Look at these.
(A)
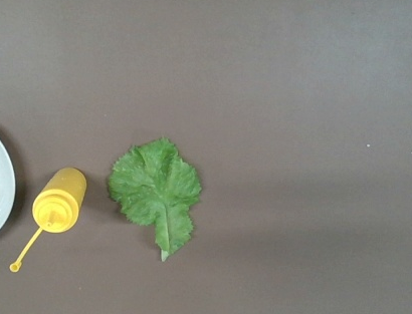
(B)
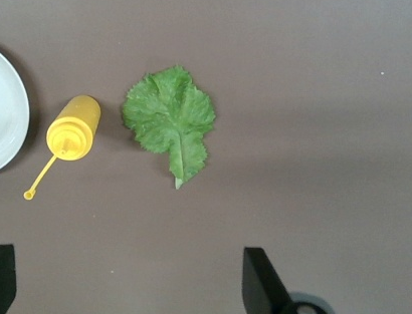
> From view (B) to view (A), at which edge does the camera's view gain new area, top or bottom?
Top.
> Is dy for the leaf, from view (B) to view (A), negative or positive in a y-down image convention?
Positive.
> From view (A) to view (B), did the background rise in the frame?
Yes.
